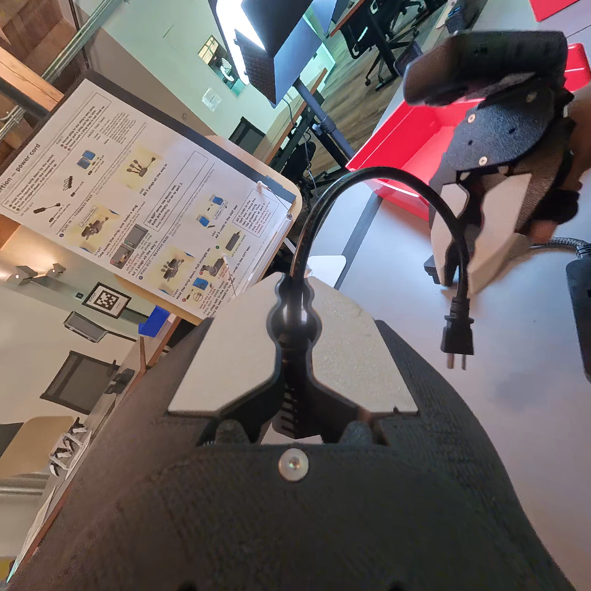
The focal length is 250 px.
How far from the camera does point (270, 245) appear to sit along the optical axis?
1.572ft

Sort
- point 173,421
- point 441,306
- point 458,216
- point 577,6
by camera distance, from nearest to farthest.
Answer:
point 173,421, point 458,216, point 441,306, point 577,6

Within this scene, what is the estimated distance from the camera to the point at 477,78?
152 mm

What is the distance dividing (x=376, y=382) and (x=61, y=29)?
239.03 inches

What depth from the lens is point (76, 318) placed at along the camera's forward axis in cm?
222.7

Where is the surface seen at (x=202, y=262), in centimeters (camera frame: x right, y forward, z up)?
(-17.2, 45.8, 6.1)

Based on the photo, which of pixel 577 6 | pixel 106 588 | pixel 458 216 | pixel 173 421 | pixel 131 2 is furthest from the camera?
pixel 131 2

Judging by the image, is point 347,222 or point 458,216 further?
point 347,222

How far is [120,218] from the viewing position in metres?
0.435

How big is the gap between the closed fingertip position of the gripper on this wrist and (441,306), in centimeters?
28.8

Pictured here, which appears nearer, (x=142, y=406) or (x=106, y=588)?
(x=106, y=588)

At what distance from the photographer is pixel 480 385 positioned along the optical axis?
0.886 feet

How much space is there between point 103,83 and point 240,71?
262mm

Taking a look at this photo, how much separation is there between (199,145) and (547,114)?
498 mm

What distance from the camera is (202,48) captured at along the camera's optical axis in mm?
4036

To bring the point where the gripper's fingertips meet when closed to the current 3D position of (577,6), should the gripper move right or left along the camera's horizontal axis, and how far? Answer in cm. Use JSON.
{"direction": "right", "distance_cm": 49.3}

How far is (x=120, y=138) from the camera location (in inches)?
17.79

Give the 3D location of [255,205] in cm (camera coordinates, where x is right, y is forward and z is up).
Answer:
(-7.8, 48.9, 17.7)

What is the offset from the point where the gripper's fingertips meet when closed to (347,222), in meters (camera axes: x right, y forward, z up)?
(0.132, 0.490, 0.179)

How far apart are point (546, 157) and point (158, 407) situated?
25.8cm

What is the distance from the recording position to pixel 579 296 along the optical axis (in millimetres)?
229

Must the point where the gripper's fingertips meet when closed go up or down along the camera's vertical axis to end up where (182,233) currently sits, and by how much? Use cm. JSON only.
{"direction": "up", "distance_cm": 10.5}

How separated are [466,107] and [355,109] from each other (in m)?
3.414

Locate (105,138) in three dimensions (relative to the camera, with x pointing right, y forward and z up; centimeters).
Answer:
(-34.3, 44.8, 28.4)

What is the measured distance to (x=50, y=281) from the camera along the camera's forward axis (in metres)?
4.752

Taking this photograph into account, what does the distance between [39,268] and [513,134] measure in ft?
22.667
